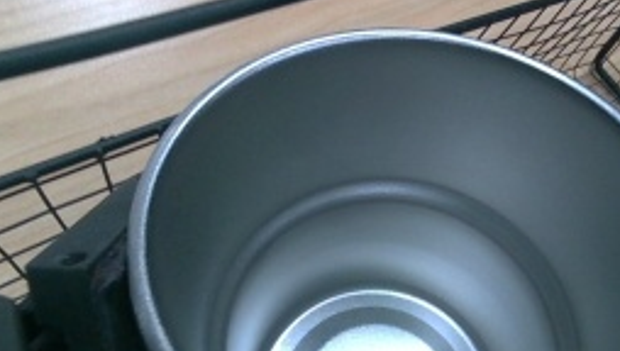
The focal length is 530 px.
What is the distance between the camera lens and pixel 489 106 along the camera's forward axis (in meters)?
0.094

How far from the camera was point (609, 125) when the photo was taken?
0.268 ft

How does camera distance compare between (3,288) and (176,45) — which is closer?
(3,288)

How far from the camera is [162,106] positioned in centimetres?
22.2

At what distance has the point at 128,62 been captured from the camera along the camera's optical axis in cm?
23.0

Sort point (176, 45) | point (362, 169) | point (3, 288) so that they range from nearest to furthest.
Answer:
point (362, 169)
point (3, 288)
point (176, 45)

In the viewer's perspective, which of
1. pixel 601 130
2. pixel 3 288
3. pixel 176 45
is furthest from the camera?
pixel 176 45

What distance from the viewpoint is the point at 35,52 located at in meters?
0.075

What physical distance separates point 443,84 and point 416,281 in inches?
1.83

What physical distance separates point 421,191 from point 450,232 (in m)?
0.011

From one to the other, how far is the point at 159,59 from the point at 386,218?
156 mm

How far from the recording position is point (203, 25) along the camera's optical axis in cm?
8.6

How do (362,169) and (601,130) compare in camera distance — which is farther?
(362,169)

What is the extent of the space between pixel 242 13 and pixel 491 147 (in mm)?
50

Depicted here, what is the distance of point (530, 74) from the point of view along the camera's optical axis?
0.088m

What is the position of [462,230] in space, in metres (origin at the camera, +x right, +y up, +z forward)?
(0.032, -0.012, 0.108)

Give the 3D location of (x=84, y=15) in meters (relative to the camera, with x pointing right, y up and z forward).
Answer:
(-0.093, 0.066, 0.238)

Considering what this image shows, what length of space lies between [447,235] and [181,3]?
18.7 cm

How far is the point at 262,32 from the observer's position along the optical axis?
0.249 metres

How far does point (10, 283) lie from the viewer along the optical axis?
0.593 ft

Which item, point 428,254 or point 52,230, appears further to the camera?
point 52,230

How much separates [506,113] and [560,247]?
0.091 feet

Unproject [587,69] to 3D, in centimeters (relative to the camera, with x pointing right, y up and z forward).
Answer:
(14.9, 5.8, 27.0)
